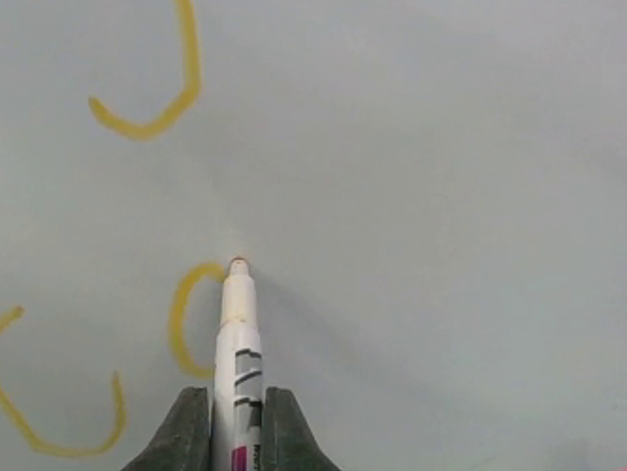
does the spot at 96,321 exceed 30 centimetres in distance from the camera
Nope.
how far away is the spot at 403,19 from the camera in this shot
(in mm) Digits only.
162
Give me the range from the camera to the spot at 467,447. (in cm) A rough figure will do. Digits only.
24
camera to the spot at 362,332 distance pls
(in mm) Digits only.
204
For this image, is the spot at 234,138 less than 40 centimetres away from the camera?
Yep.
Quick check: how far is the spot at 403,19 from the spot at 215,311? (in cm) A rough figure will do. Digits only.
8
